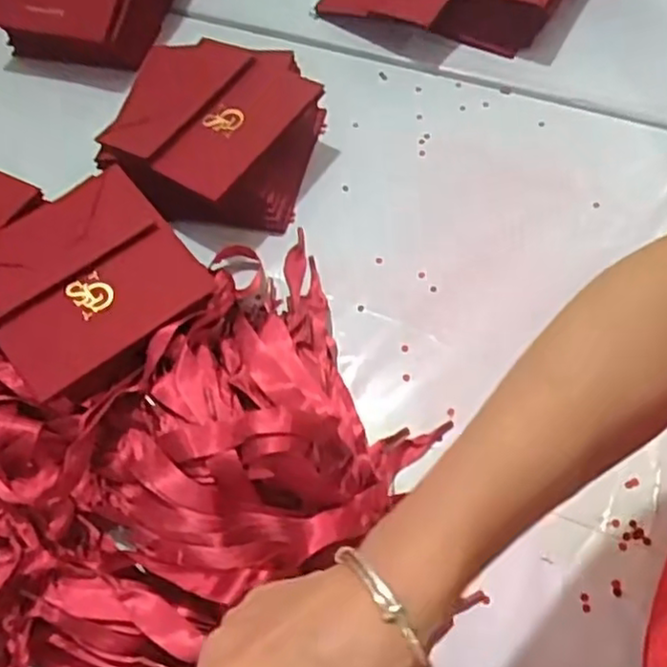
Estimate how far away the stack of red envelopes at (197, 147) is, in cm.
59.2
